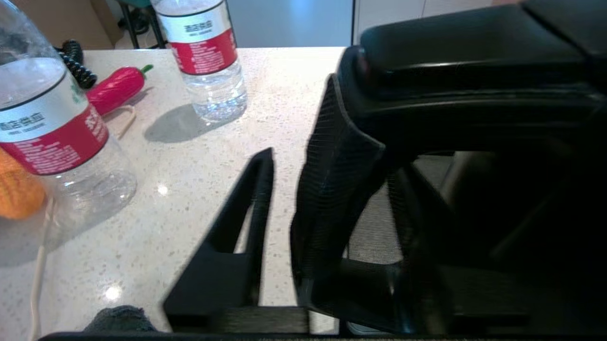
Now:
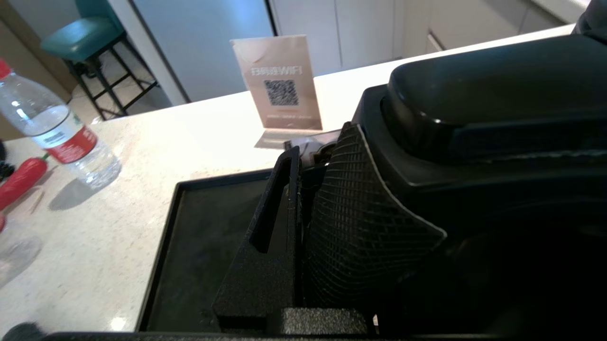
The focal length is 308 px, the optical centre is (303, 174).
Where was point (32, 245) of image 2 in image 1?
[123, 183]
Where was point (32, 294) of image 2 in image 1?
[128, 257]
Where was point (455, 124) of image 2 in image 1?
on the gripper
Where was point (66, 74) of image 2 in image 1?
[113, 25]
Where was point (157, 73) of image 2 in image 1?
hidden
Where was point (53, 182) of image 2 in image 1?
[148, 106]
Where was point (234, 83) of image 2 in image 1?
hidden
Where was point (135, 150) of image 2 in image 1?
[264, 87]
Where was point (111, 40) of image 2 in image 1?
out of view
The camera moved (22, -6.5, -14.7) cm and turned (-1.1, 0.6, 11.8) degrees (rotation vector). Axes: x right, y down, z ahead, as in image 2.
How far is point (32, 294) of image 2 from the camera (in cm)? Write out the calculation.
Match in image 1: (128, 257)
Lens distortion: small
With the camera's turn undone = (128, 257) rotated by (1.1, -0.6, -11.8) degrees = (145, 285)
Disparity in x = 145 - 32 = 113 px
Pixels from centre = 145 - 303 = -158 px
Depth = (focal length * move right - pixels from centre * move ahead) / disparity = (308 * 22 - (-158) * (-14.7)) / 113 = (6776 - 2322.6) / 113 = 4453.4 / 113 = 39.4 cm
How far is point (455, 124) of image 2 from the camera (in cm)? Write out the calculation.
Match in image 1: it moves with the camera, so can't triangulate
Depth ≈ 5.1 cm
